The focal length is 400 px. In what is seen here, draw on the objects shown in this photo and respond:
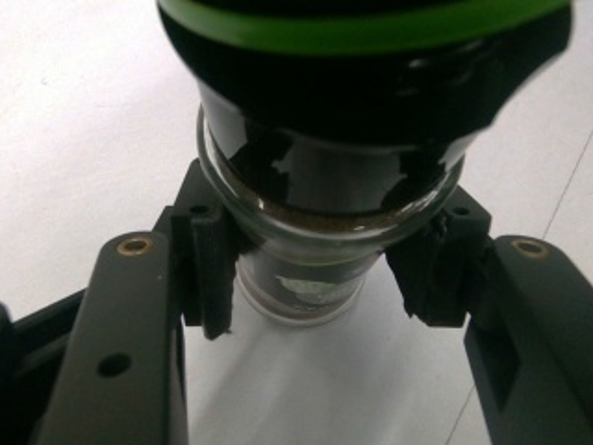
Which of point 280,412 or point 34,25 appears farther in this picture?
point 34,25

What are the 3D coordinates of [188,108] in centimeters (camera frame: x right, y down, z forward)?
(-4.3, -4.5, 15.9)

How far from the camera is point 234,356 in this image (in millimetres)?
122

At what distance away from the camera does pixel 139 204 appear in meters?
0.14

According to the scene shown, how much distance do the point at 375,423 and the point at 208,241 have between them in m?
0.08

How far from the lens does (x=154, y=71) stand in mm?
165

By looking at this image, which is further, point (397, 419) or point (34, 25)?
point (34, 25)

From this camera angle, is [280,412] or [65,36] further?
[65,36]

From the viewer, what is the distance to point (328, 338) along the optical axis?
0.12 metres

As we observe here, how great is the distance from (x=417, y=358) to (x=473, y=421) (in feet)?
0.07

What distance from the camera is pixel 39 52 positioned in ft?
0.55

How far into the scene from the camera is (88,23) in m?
0.17

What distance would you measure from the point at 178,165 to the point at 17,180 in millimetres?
59

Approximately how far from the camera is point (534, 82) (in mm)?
171

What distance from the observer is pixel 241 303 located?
5.05 inches

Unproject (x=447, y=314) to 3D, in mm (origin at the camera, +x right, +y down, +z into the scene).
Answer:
(27, 16, 72)

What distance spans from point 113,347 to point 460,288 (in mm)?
55
